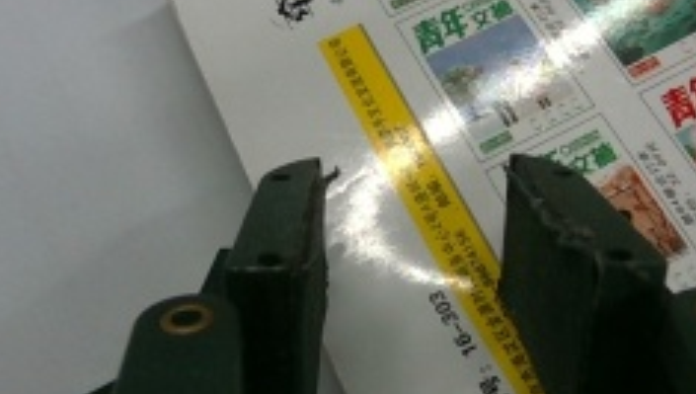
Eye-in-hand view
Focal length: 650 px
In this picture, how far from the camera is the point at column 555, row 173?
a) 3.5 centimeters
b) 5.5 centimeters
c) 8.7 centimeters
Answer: c) 8.7 centimeters
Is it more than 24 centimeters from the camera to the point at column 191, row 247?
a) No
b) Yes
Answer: a) No
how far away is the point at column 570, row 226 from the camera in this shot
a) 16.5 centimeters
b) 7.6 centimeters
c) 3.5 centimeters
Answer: b) 7.6 centimeters
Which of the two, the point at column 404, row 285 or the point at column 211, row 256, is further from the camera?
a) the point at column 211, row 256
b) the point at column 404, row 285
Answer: a) the point at column 211, row 256
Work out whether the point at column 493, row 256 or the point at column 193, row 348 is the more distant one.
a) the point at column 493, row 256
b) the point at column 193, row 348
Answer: a) the point at column 493, row 256
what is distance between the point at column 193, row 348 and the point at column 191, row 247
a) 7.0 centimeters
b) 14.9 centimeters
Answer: a) 7.0 centimeters
